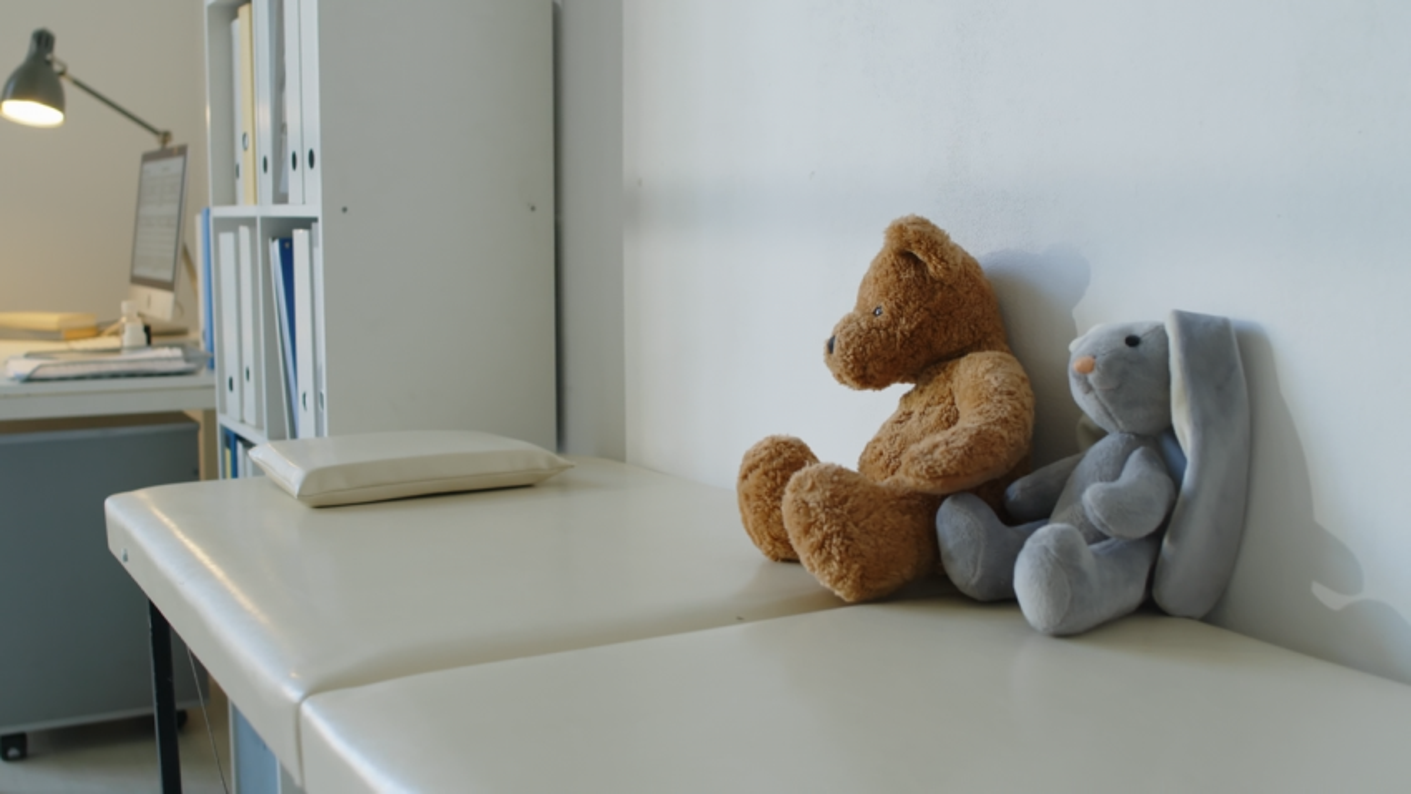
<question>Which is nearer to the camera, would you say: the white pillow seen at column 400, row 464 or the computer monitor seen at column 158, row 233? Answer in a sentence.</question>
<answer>Between the white pillow seen at column 400, row 464 and the computer monitor seen at column 158, row 233, the lens is nearest to the white pillow.</answer>
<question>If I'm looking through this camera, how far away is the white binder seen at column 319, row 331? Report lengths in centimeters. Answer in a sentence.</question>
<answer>The z-distance from the camera to the white binder seen at column 319, row 331 is 248.3 cm.</answer>
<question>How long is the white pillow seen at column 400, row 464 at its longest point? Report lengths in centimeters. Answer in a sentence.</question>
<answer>Based on the photo, the length of the white pillow seen at column 400, row 464 is estimated at 38.1 cm.</answer>
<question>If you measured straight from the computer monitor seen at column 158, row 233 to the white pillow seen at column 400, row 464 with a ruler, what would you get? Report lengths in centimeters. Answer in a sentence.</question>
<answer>A straight line from the computer monitor seen at column 158, row 233 to the white pillow seen at column 400, row 464 would be 199.9 cm long.</answer>
